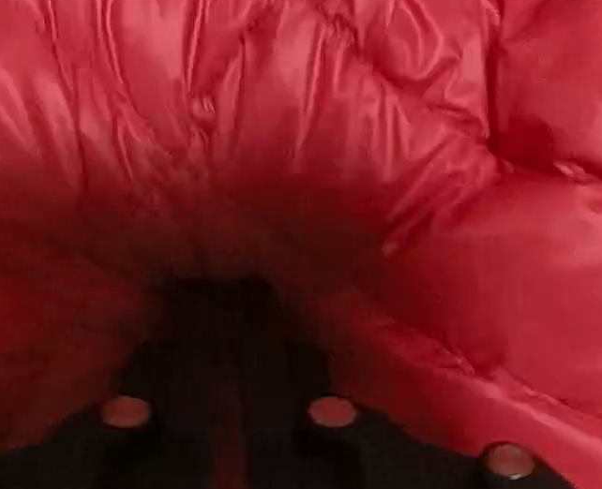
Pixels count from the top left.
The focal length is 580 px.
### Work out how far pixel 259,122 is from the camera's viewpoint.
12.5cm

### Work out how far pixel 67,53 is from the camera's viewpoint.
11.9cm

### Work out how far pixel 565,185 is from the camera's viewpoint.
12.2cm

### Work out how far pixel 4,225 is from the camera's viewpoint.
11.3cm

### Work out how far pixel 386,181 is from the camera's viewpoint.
12.6cm

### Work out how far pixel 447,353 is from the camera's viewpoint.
12.0cm

